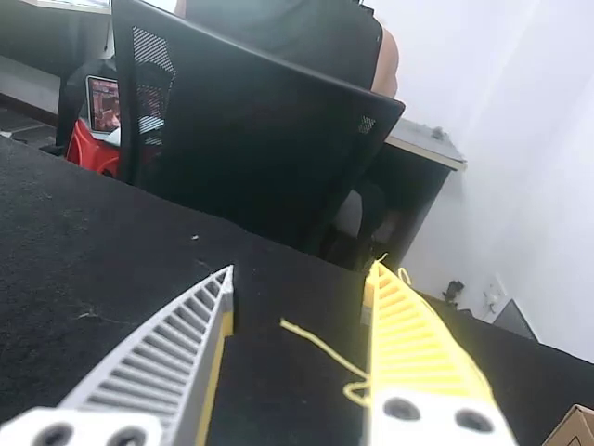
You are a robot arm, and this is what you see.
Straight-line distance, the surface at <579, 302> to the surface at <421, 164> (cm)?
About 64.3 cm.
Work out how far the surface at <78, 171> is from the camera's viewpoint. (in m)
About 0.502 m.
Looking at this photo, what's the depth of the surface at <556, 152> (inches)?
About 50.3 in.
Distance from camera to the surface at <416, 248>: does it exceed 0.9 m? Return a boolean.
True
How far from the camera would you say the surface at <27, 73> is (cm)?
About 190.6 cm.
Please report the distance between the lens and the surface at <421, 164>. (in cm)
About 145.6 cm.
